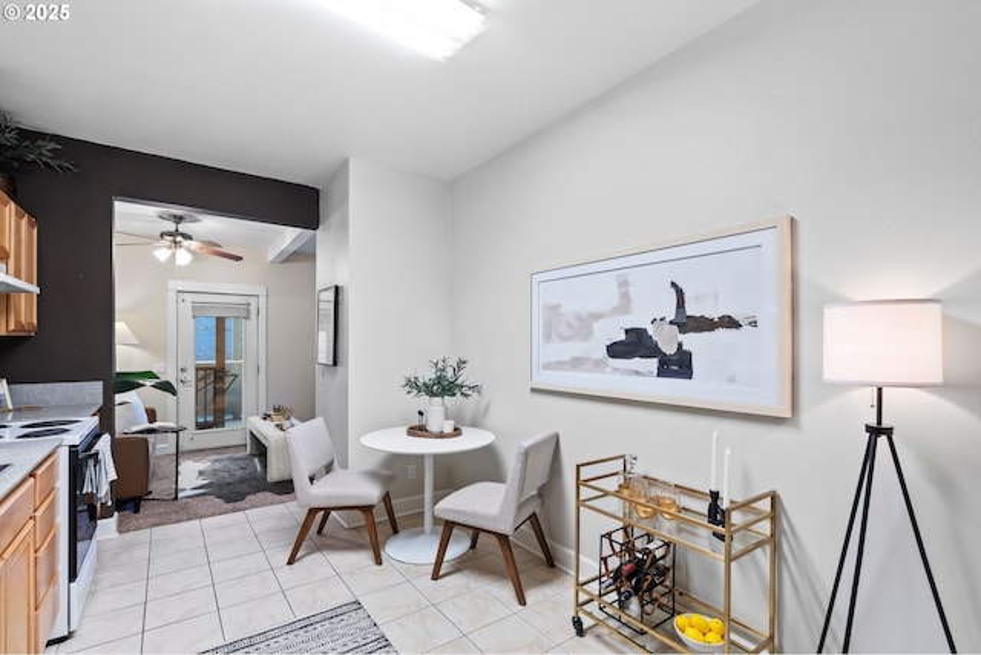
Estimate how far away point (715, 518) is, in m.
1.798
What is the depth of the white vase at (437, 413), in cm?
313.5
